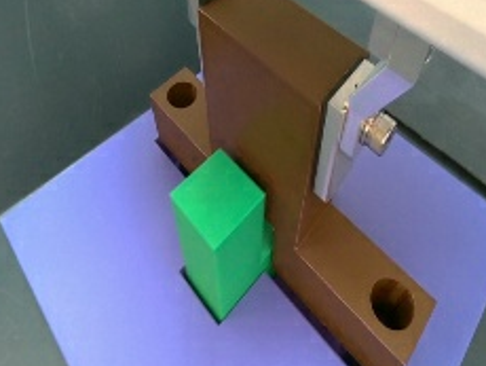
Q: Measured side to side, is the green block @ [225, 238] larger than 0.078 m?
A: No.
Q: From where this photo was taken, how far away is the green block @ [225, 238] in metres? Digits only.
A: 0.136
Q: What's the camera depth reading for the purple board @ [98, 250] in metres? Digits only.
A: 0.190
